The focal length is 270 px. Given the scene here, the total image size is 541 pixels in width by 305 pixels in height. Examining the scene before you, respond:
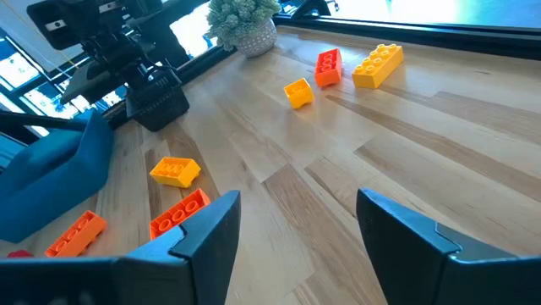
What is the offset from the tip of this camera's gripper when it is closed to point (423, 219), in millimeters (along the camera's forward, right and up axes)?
(-31, 32, -1)

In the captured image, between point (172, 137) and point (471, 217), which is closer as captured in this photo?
point (471, 217)

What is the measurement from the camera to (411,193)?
0.706 ft

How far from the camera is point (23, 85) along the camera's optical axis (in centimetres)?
249.6

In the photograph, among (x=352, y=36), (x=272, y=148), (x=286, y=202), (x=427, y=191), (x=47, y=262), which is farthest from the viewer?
(x=352, y=36)

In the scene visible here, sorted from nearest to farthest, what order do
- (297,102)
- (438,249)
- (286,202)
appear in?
(438,249) → (286,202) → (297,102)

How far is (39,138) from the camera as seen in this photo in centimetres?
66.2

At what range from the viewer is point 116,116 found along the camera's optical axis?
642mm

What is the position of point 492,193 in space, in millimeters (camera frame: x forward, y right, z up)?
(189, 151, -29)

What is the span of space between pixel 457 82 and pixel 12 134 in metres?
0.885

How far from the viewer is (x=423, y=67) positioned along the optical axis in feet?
1.059

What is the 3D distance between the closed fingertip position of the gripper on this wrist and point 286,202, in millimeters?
157

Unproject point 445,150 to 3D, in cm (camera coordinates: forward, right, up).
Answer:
(23.0, 14.3, 0.2)

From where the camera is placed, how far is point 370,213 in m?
0.092

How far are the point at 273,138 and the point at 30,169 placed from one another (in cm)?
58.0

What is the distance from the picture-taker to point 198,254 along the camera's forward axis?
62 mm

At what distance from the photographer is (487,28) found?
0.297 meters

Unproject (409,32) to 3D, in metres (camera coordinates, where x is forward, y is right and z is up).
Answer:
(0.374, 0.184, 0.164)

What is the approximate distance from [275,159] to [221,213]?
235 millimetres

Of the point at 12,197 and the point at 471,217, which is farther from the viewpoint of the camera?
the point at 12,197

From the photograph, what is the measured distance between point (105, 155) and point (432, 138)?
527 mm

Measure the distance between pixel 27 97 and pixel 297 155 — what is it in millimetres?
3295

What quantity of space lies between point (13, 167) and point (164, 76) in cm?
35.8

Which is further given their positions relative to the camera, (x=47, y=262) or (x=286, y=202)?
(x=286, y=202)

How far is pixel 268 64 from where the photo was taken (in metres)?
0.536

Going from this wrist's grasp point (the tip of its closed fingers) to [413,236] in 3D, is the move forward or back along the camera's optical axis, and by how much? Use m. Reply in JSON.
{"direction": "back", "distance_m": 0.040}

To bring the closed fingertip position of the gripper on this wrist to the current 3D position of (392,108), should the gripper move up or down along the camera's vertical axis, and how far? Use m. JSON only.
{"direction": "up", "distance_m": 0.066}
